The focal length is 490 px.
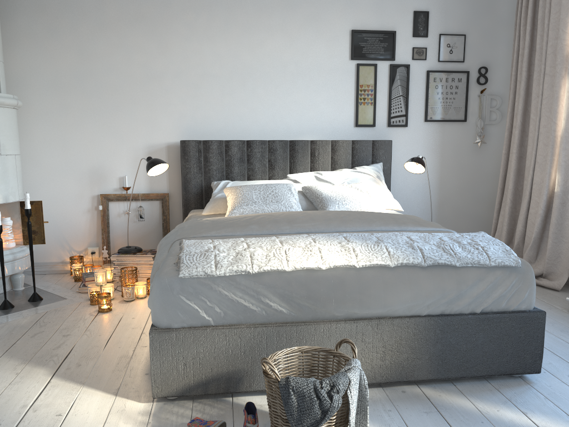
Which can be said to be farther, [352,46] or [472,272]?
[352,46]

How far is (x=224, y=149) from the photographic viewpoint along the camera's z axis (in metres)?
3.81

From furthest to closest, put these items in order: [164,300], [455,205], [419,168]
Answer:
[455,205] → [419,168] → [164,300]

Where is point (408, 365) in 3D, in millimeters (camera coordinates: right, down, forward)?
(513, 591, 2046)

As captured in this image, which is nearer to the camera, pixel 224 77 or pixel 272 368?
pixel 272 368

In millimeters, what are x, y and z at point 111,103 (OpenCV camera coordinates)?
(-1337, -918, 3806)

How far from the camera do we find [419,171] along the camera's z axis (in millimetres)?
3639

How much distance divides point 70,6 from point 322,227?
8.58 ft

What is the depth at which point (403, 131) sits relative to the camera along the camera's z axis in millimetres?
4133

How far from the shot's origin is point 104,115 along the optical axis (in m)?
3.81

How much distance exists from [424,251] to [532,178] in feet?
6.73

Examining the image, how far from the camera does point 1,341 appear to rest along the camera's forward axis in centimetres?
259

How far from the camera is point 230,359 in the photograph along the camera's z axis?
1.94m

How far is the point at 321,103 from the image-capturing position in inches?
158

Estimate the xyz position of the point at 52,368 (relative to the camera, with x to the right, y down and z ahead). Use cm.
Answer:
(-106, 67, 226)

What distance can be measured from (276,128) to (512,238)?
2.06 metres

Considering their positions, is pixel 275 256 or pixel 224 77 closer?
pixel 275 256

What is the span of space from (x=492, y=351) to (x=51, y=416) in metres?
1.79

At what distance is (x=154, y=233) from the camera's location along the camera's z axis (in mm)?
4004

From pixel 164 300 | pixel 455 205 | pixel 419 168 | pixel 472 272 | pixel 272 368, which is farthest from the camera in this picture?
pixel 455 205

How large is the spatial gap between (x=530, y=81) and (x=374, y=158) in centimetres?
128

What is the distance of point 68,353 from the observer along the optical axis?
243cm

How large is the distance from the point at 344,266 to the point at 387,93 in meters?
2.51
